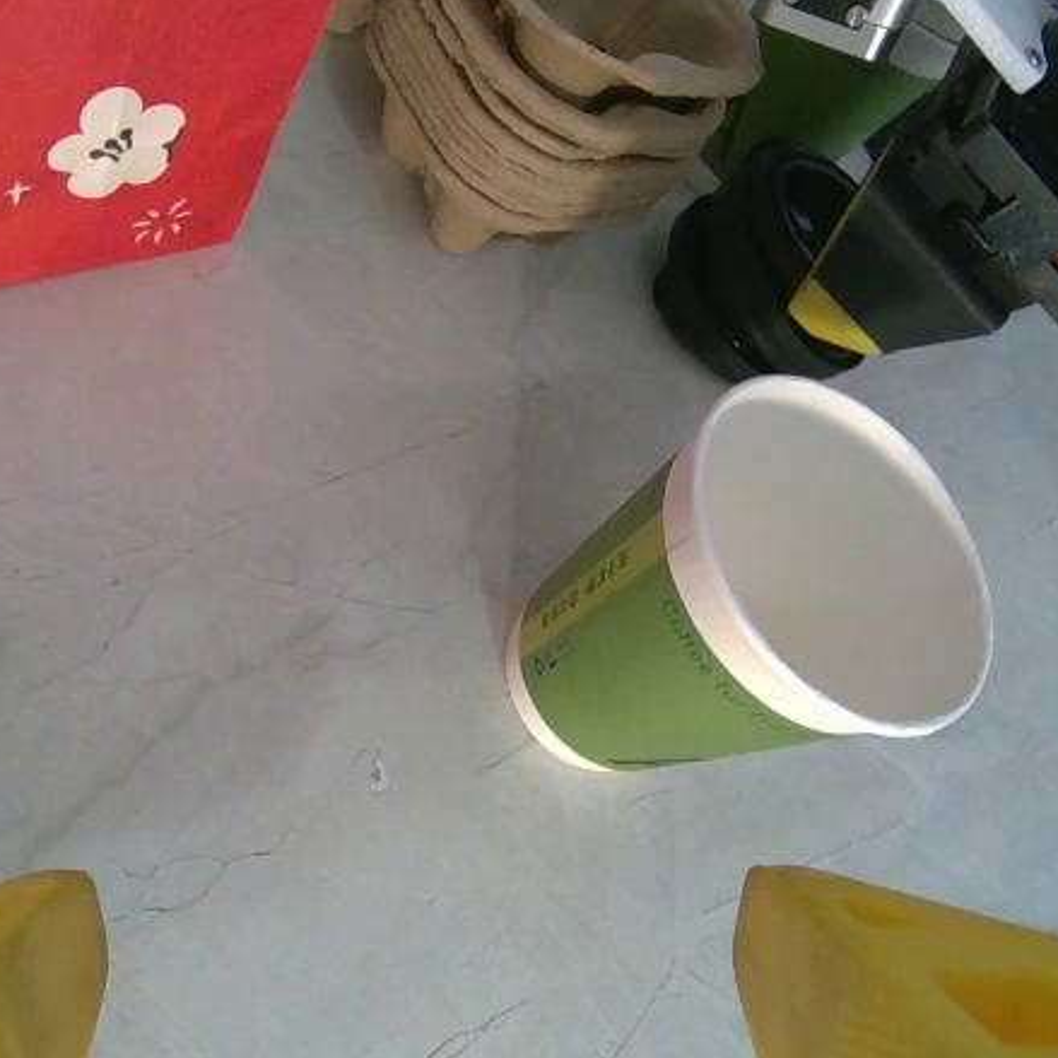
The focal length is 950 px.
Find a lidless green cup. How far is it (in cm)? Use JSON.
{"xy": [786, 589], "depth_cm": 25.8}
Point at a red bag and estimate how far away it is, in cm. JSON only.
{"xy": [3, 131], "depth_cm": 22.0}
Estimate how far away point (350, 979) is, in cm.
23.9
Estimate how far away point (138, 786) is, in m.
0.236
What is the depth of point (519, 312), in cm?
35.9
